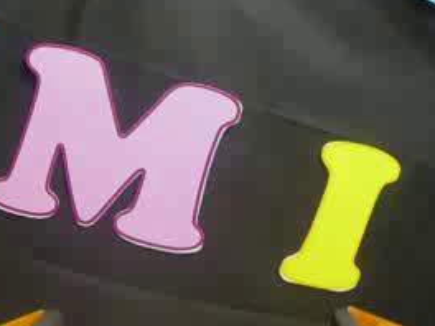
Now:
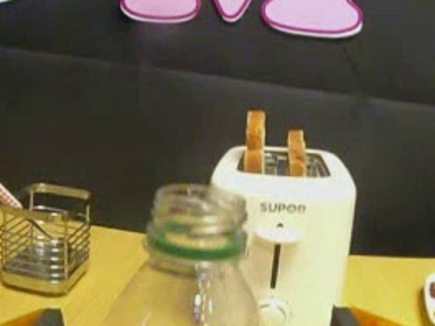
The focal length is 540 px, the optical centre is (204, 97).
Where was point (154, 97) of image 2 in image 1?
[2, 275]
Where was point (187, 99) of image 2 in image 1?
[33, 283]
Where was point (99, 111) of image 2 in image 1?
out of view
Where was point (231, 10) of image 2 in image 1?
[86, 217]
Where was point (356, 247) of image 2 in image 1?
out of view
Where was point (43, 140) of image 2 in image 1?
out of view
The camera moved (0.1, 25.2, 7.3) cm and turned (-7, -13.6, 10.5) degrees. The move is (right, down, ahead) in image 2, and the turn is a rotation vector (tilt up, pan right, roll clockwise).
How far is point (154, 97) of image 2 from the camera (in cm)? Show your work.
Match in image 1: (2, 275)
Lens distortion: too large to triangulate
Depth by eye ~ 75.9 cm
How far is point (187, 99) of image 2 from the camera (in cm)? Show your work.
Match in image 1: (33, 283)
Lens distortion: too large to triangulate
Depth by eye ~ 75.4 cm
